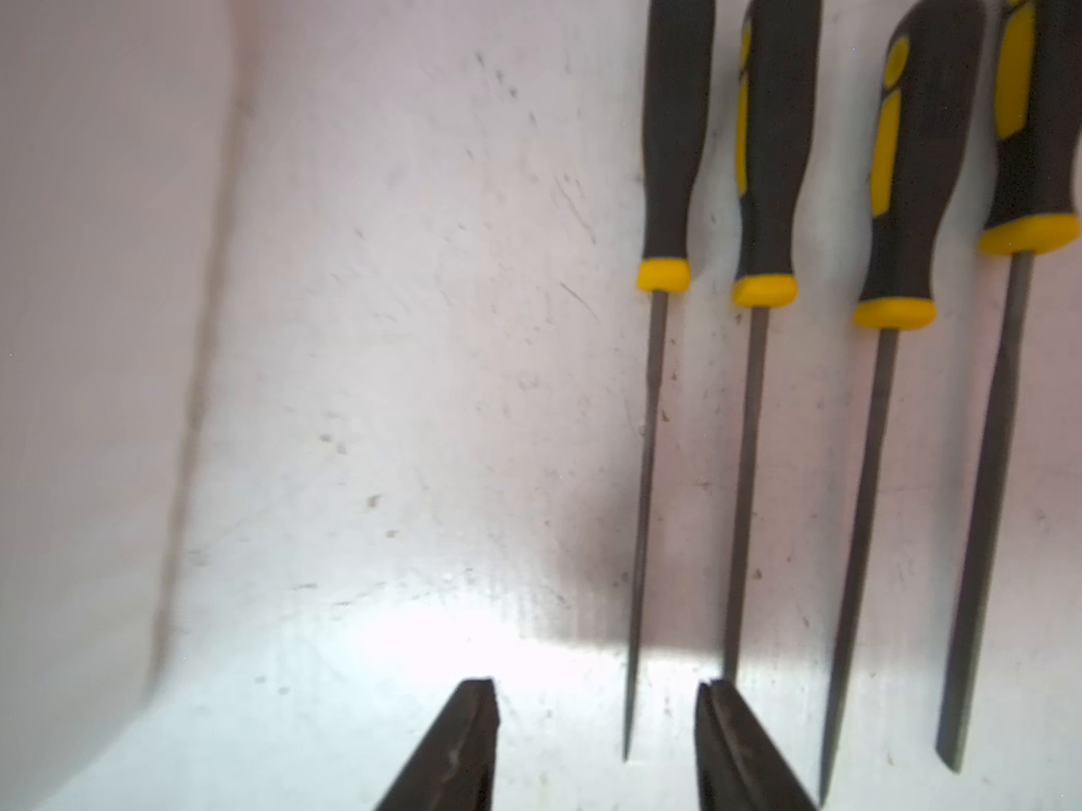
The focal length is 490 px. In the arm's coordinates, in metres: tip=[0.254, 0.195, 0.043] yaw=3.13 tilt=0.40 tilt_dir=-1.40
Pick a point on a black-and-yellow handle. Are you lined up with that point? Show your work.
Black-and-yellow handle: pixel (1055, 34)
Spot straight below the gripper: (621, 624)
Error right in the image ≈ 0.087 m
Error up in the image ≈ 0.125 m
Image right, in the arm's axes = (cos(yaw), sin(yaw)) = (cos(3.13), sin(3.13)) = (-1.000, 0.012)
Image up, in the arm's axes = (-sin(yaw), cos(yaw)) = (-0.012, -1.000)
Move = error right × image right + error up × image up = 0.087 × (-1.000, 0.012) + 0.125 × (-0.012, -1.000) = (-0.088, -0.124) m
Goal = tip + move = (0.254, 0.195) + (-0.088, -0.124) = (0.166, 0.071) m
Length of the move = √((-0.088)² + (-0.124)²) = 0.152 m
Lined up (within 0.02 m)? 0.152 ≥ 0.02, so no
